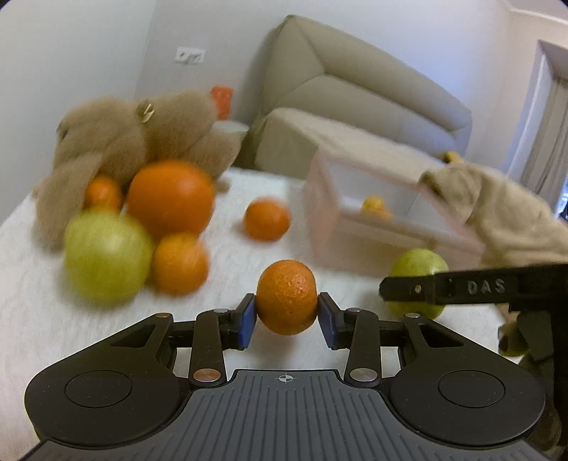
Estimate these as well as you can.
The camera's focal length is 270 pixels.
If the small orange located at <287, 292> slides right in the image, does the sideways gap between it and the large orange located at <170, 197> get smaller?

No

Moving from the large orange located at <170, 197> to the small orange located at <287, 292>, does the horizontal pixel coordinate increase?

Yes

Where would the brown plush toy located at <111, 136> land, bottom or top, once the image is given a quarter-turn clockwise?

Top

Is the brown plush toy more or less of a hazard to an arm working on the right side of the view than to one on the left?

Less

